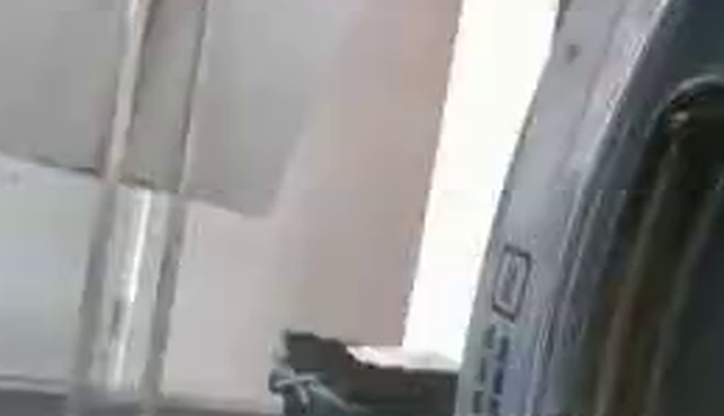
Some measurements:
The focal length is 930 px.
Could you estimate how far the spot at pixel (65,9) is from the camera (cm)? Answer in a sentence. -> The spot at pixel (65,9) lies at roughly 133.7 centimeters from the camera.
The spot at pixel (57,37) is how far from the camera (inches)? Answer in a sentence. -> In this image, the depth of the spot at pixel (57,37) is roughly 52.8 inches.
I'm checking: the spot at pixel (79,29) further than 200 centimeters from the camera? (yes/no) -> no
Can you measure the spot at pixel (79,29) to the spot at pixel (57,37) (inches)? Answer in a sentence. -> distance from the spot at pixel (79,29) to the spot at pixel (57,37) is roughly 1.3 inches
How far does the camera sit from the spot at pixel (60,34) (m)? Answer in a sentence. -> Measured from the camera, the spot at pixel (60,34) is 1.343 meters away.
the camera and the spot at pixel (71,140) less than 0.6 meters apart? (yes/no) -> no
